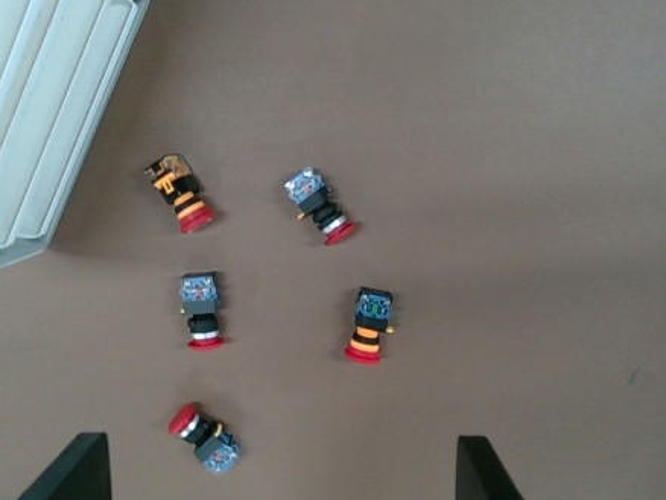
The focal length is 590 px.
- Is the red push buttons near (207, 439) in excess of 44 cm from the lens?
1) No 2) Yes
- 2)
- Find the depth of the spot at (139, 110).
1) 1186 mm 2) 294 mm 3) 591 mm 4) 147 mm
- 3)
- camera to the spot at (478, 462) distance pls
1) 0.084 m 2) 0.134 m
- 2)
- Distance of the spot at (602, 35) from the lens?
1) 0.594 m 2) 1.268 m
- 1)
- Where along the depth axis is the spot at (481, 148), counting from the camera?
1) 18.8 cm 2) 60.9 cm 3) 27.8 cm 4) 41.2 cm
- 2)
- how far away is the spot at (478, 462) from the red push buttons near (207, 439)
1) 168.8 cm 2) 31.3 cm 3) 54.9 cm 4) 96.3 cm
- 3)
